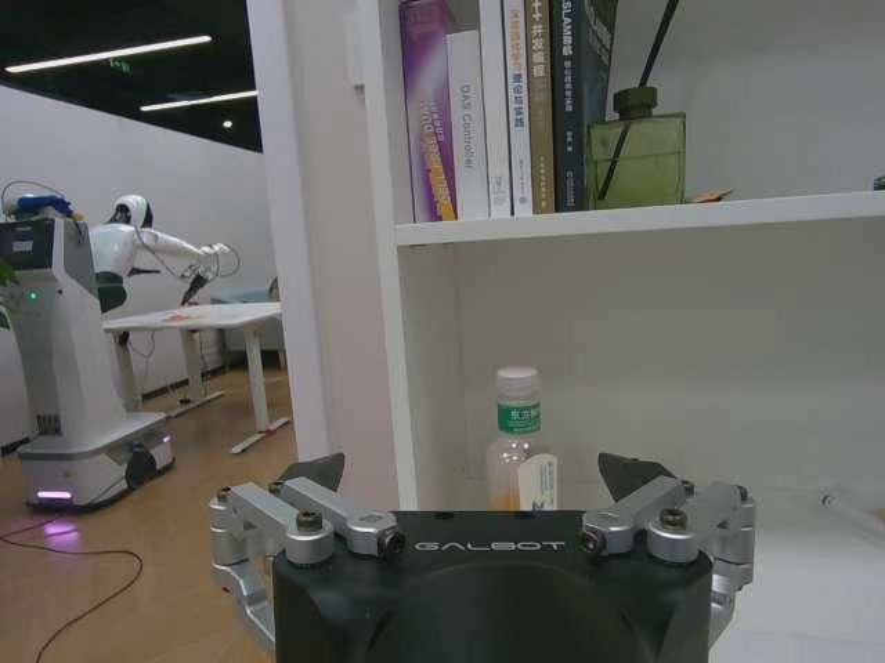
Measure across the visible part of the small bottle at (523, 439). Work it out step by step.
True size ≈ 3.7 cm
Edges: (499, 436), (537, 441)
Size in the image = √((537 − 499)² + (441 − 436)²) = 38 px
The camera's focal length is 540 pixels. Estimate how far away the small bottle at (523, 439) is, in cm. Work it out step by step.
Distance from the camera = focal length × true size ÷ size in the image = 540 × 3.7 ÷ 38 = 52.6 cm
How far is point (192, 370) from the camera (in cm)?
395.7
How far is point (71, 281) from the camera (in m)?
2.328
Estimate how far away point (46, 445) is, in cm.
238.5
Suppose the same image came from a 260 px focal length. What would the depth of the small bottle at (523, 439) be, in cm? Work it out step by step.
Distance from the camera = focal length × true size ÷ size in the image = 260 × 3.7 ÷ 38 = 25.3 cm
